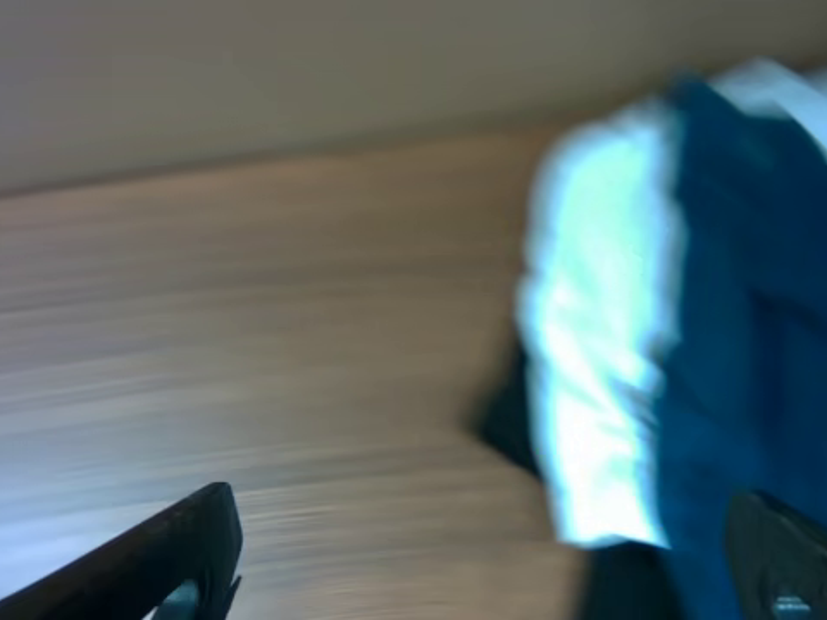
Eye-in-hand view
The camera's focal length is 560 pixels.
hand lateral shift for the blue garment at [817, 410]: Right by 165 mm.
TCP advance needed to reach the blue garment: 166 mm.
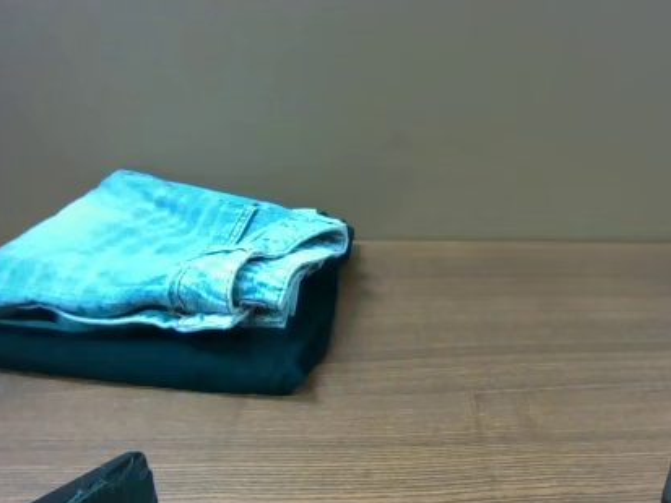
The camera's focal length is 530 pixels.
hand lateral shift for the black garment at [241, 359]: Left by 123 mm.
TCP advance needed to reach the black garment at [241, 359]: 246 mm.
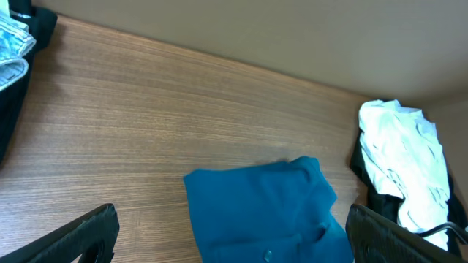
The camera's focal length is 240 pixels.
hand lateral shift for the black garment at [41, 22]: Left by 255 mm.
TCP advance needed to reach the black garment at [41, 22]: 270 mm.
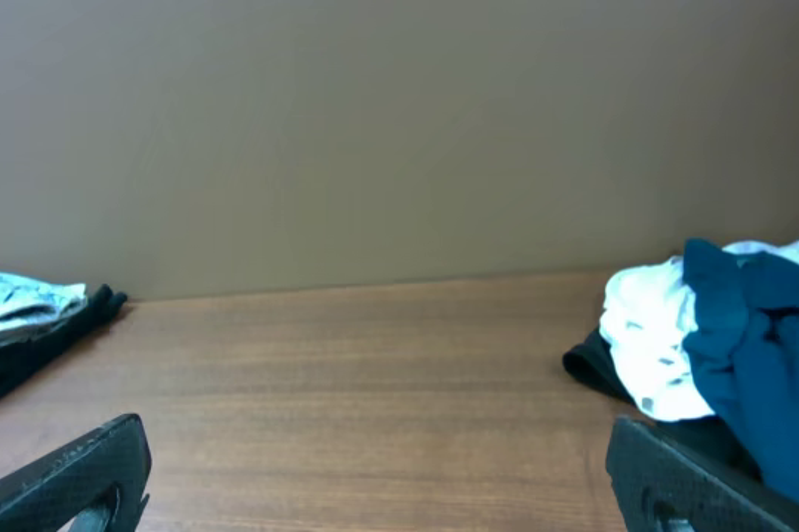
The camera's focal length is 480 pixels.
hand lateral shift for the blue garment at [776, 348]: Right by 286 mm.
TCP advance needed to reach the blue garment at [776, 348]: 225 mm.
